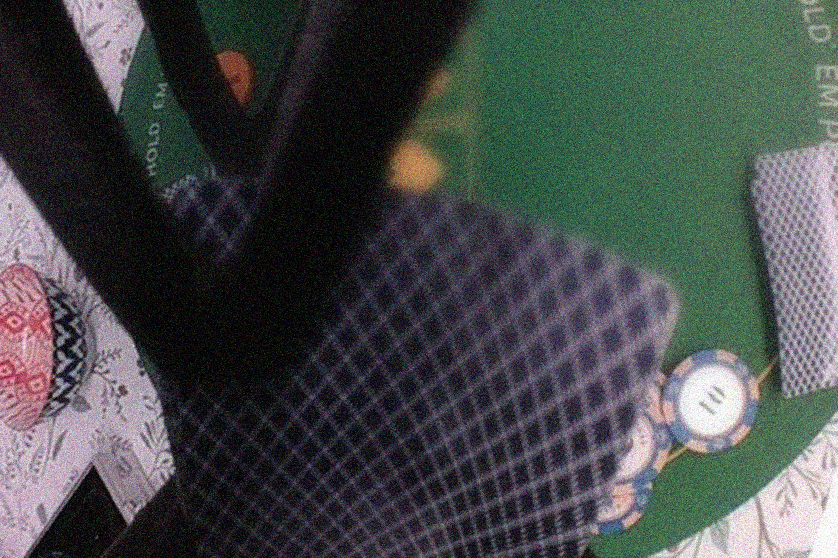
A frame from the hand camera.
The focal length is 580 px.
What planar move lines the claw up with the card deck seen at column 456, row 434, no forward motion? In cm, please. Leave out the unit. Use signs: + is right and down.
(1.1, -4.2)
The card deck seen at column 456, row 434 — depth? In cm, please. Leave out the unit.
5.6
